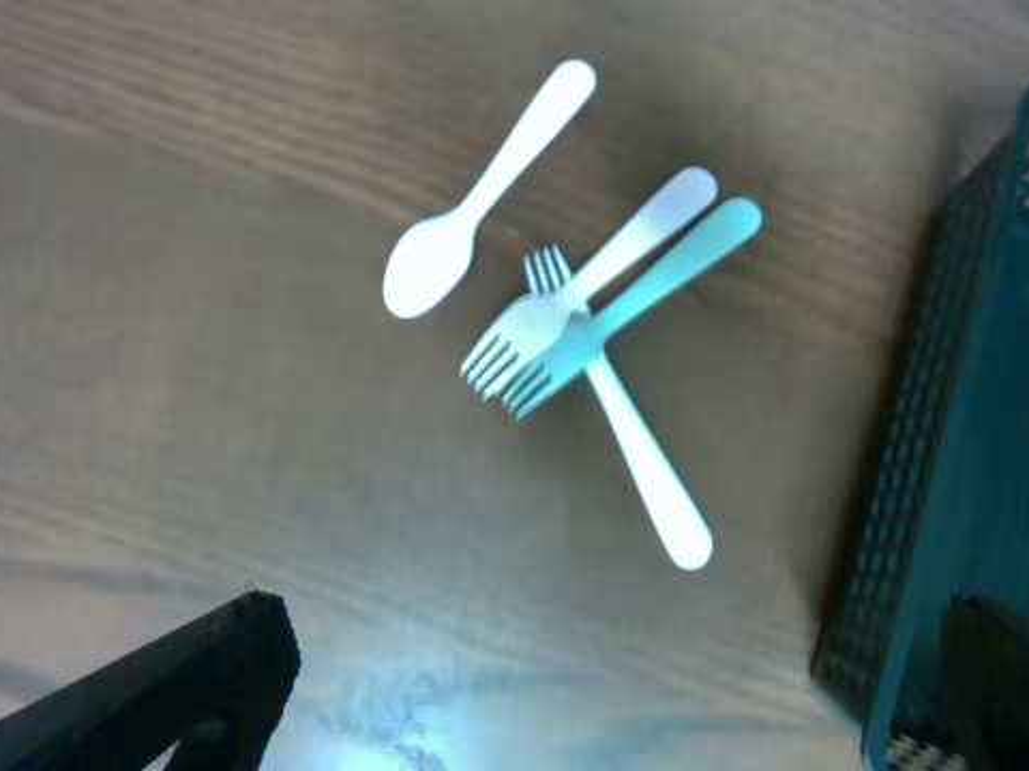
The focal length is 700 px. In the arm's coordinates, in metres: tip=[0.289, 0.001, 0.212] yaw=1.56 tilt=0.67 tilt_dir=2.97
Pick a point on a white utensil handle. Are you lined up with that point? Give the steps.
White utensil handle: pixel (678, 521)
Going straight down, the gripper lands at: (542, 559)
Offset right in the picture: about 0.062 m
Offset up in the picture: about 0.018 m
Picture right, in the arm's axes = (cos(yaw), sin(yaw)) = (cos(1.56), sin(1.56)) = (0.011, 1.000)
Picture up, in the arm's axes = (-sin(yaw), cos(yaw)) = (-1.000, 0.011)
Move = offset right * picture right + offset up * picture up = 0.062 * (0.011, 1.000) + 0.018 * (-1.000, 0.011) = (-0.017, 0.062) m
Target = tip + move = (0.289, 0.001) + (-0.017, 0.062) = (0.272, 0.063) m
Length of the move = sqrt((-0.017)^2 + 0.062^2) = 0.064 m
Lined up (within 0.02 m)? 0.064 >= 0.02, so no
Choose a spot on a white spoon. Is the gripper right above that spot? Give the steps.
White spoon: pixel (429, 258)
Going straight down, the gripper lands at: (542, 559)
Offset right in the picture: about -0.056 m
Offset up in the picture: about 0.137 m
Picture right, in the arm's axes = (cos(yaw), sin(yaw)) = (cos(1.56), sin(1.56)) = (0.011, 1.000)
Picture up, in the arm's axes = (-sin(yaw), cos(yaw)) = (-1.000, 0.011)
Move = offset right * picture right + offset up * picture up = -0.056 * (0.011, 1.000) + 0.137 * (-1.000, 0.011) = (-0.138, -0.054) m
Target = tip + move = (0.289, 0.001) + (-0.138, -0.054) = (0.151, -0.053) m
Length of the move = sqrt((-0.138)^2 + (-0.054)^2) = 0.148 m
Lined up (within 0.02 m)? 0.148 >= 0.02, so no
